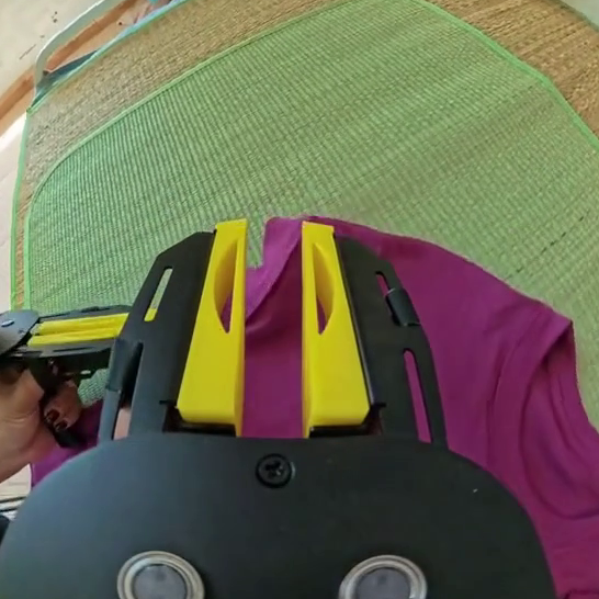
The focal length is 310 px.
Query: distance camera the spot at pixel (221, 91)
Result: 32.1 cm.
Query: What's the camera depth reading for the spot at pixel (433, 454)?
Result: 5.5 cm.
Query: Measure the straight-line distance from the spot at pixel (221, 91) to the spot at pixel (524, 241).
Result: 38.2 cm.
Query: What's the z-distance of the spot at pixel (144, 391) from the camera?
Result: 6.5 cm.
